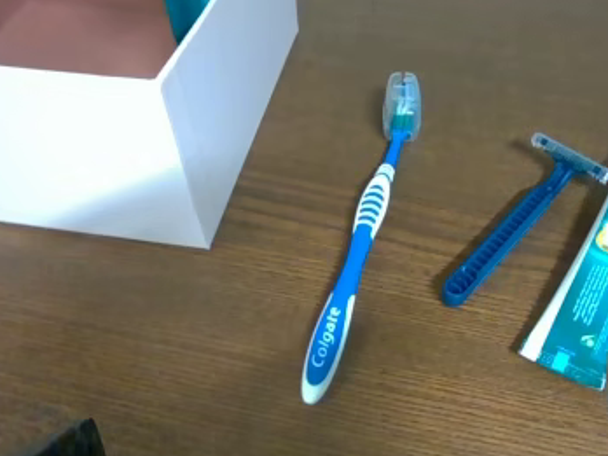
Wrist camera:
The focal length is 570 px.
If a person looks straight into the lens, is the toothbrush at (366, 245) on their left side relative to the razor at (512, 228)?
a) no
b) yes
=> a)
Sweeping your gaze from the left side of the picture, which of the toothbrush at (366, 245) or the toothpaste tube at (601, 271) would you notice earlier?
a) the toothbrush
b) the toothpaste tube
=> a)
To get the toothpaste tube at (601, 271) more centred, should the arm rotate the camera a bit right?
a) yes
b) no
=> a)
